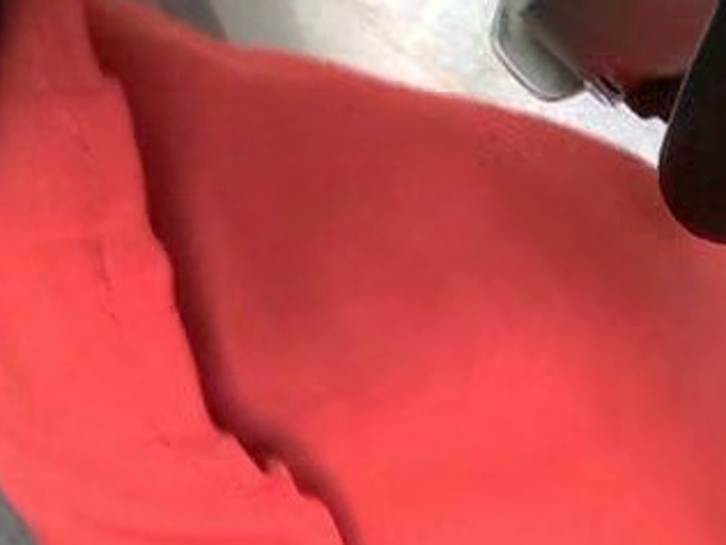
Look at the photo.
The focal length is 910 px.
The distance between the camera and the point at x=203, y=527 comes out to 7.9 centimetres.
From where the picture was taken, the point at x=331, y=339 is about 8.2 centimetres away.
Along the camera's viewing axis, the point at x=380, y=442 is 8.3 centimetres out.
